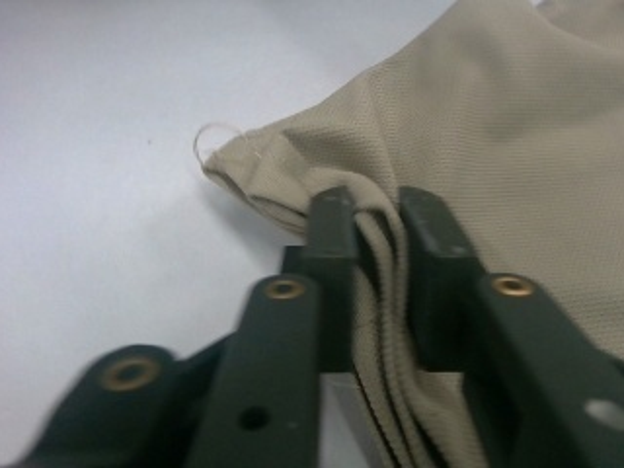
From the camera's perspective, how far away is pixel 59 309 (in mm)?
116

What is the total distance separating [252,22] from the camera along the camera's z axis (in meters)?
0.163

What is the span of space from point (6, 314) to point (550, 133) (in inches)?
6.23

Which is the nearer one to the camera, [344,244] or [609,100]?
[344,244]

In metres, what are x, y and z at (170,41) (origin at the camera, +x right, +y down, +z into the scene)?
(-0.053, -0.072, 0.163)

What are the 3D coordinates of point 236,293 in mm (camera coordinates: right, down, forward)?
(-19, 15, 112)

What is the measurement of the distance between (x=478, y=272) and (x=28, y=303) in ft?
0.376

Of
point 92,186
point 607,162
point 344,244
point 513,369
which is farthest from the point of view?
point 92,186

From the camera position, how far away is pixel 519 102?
0.394 feet

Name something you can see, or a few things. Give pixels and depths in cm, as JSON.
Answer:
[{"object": "layered hem", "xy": [383, 293], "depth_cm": 8.9}]

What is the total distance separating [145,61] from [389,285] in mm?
128

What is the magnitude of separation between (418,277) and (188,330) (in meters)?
0.060

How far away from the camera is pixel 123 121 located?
14.6cm

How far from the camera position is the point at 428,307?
7.8 centimetres

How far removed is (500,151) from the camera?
0.117m

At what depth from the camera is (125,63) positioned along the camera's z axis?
16.1 cm

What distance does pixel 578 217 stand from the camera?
10.6 centimetres

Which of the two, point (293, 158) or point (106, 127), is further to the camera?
point (106, 127)
